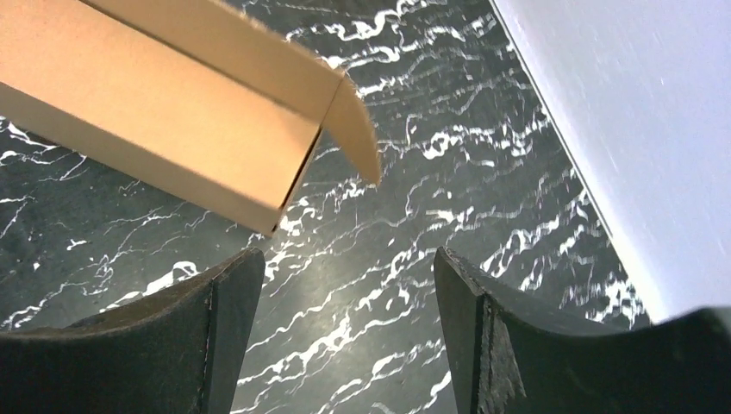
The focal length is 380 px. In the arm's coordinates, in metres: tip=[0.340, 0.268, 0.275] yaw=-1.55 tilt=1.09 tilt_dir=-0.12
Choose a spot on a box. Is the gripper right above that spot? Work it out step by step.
Box: pixel (159, 84)
Spot straight below the gripper: (293, 275)
Error right in the image ≈ -0.094 m
Error up in the image ≈ 0.102 m
Image right, in the arm's axes = (cos(yaw), sin(yaw)) = (cos(-1.55), sin(-1.55)) = (0.021, -1.000)
Image up, in the arm's axes = (-sin(yaw), cos(yaw)) = (1.000, 0.021)
Move = error right × image right + error up × image up = -0.094 × (0.021, -1.000) + 0.102 × (1.000, 0.021) = (0.100, 0.096) m
New position = tip + move = (0.340, 0.268) + (0.100, 0.096) = (0.440, 0.364) m
Distance to move = √(0.100² + 0.096²) = 0.139 m
Lined up (within 0.02 m)? 0.139 ≥ 0.02, so no
